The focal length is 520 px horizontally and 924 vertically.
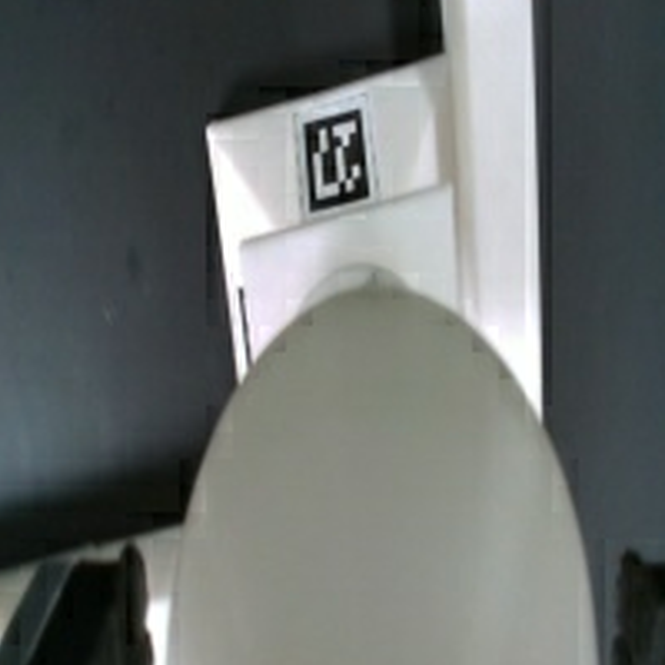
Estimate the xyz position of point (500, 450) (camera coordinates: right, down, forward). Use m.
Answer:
(0.024, 0.010, 0.076)

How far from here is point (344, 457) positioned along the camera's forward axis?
0.250 ft

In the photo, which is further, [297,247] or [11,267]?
[11,267]

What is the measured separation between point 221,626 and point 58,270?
155mm

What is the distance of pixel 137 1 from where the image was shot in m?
0.182

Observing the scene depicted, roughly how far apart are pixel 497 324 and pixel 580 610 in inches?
4.04

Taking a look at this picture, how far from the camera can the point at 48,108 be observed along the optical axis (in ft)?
0.611

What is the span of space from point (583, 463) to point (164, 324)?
171mm

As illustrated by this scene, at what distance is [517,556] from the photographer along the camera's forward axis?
0.073 meters

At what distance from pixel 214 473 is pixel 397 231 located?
0.231 feet

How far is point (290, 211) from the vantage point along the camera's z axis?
17.3cm

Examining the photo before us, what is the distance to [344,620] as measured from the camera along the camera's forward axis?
7.1 cm

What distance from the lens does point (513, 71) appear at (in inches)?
6.23

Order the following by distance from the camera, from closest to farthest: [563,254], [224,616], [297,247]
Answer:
[224,616] < [297,247] < [563,254]

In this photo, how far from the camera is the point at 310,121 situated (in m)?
0.175

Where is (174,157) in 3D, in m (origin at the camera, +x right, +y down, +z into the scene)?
(-0.057, -0.035, 0.190)

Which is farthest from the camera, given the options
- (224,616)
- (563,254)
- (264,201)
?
(563,254)

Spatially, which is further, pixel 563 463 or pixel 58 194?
pixel 563 463

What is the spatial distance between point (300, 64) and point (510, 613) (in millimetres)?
142

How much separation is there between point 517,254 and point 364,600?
0.380ft

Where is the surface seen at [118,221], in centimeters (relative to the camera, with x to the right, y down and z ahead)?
(-7.8, -2.3, 19.3)

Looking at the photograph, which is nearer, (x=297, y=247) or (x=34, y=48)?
(x=297, y=247)

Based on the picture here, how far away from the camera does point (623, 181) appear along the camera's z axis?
0.198 metres
